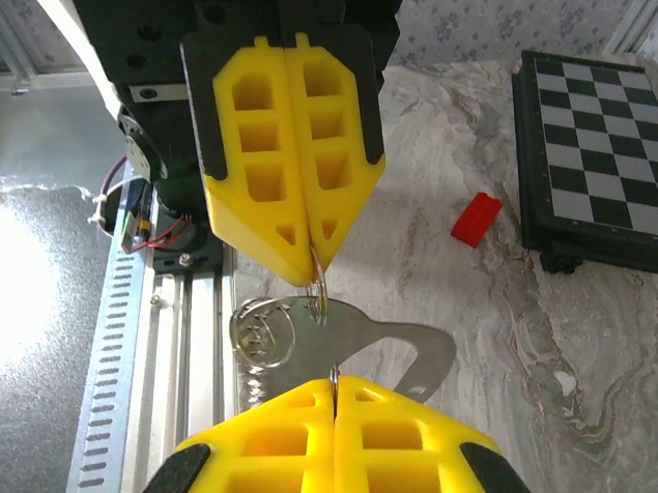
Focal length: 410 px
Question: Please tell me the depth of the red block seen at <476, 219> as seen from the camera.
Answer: Around 0.445 m.

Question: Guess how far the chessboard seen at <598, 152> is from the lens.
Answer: Maybe 0.485 m.

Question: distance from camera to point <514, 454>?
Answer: It's about 0.326 m away.

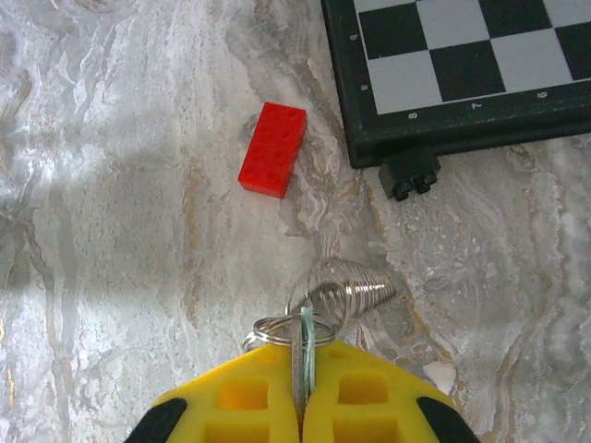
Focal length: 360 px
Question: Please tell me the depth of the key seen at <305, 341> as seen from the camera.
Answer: Around 0.079 m.

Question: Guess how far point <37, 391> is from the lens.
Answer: Maybe 0.246 m.

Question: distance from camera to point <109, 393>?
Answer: It's about 0.241 m away.

